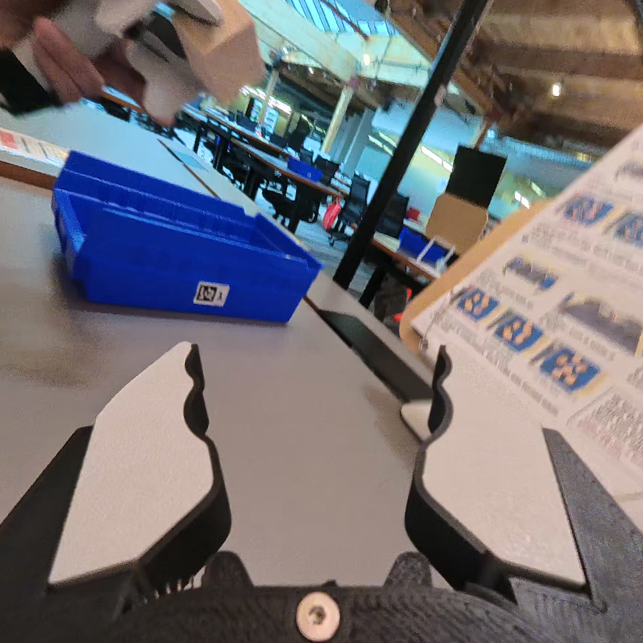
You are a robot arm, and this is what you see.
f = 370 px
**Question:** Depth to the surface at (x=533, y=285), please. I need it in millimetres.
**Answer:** The range from the camera to the surface at (x=533, y=285) is 390 mm.

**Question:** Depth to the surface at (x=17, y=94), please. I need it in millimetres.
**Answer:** The range from the camera to the surface at (x=17, y=94) is 257 mm.

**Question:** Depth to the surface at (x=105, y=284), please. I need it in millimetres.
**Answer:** The range from the camera to the surface at (x=105, y=284) is 383 mm.

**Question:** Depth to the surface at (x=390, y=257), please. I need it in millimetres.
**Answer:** The range from the camera to the surface at (x=390, y=257) is 2339 mm.

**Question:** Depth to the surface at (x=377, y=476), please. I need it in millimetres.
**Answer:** The range from the camera to the surface at (x=377, y=476) is 337 mm.

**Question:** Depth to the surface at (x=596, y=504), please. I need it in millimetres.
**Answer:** The range from the camera to the surface at (x=596, y=504) is 66 mm.

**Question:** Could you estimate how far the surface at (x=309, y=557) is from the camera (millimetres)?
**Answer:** The camera depth at the surface at (x=309, y=557) is 232 mm.

